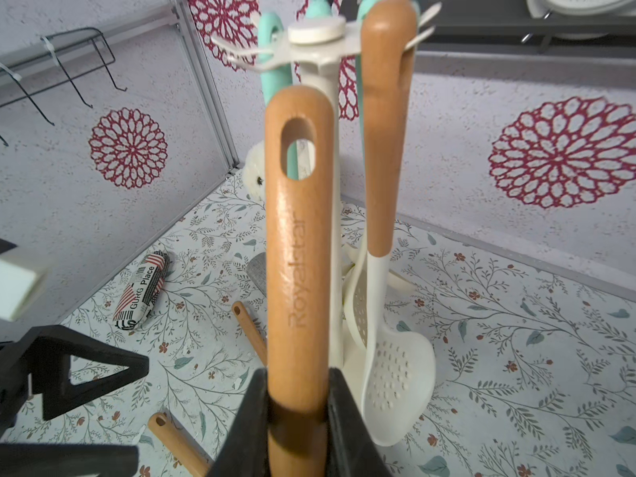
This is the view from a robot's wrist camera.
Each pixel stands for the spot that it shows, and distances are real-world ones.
(1) Please estimate how far the point at (193, 385) lies from the point at (66, 336).
Solution: about 10.5 inches
(2) Is distance camera to the point at (429, 123) smaller than 40 inches? (Y/N)
Solution: Y
(3) How do the point at (551, 202) and the point at (227, 437) compare, which is closer to the camera?
Solution: the point at (227, 437)
(4) If I drew a straight line from the point at (481, 186) to the point at (420, 318), how long would it be?
Solution: about 9.9 inches
(5) Does the gap between the lens and the point at (193, 385) exceed 7.8 inches? (Y/N)
Solution: Y
